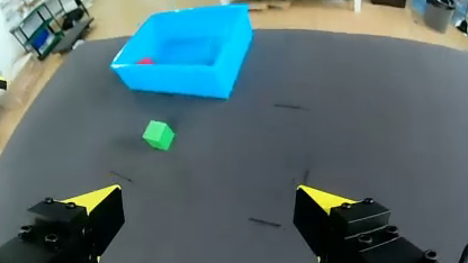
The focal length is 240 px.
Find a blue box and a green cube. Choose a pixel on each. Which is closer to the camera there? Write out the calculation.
Blue box: pixel (192, 48), depth ≈ 47.9 cm
Green cube: pixel (158, 135), depth ≈ 33.4 cm
Depths: 33.4 < 47.9
Closer to the camera: green cube
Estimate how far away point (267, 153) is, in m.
0.30
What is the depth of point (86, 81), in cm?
54.8
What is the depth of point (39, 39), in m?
3.04
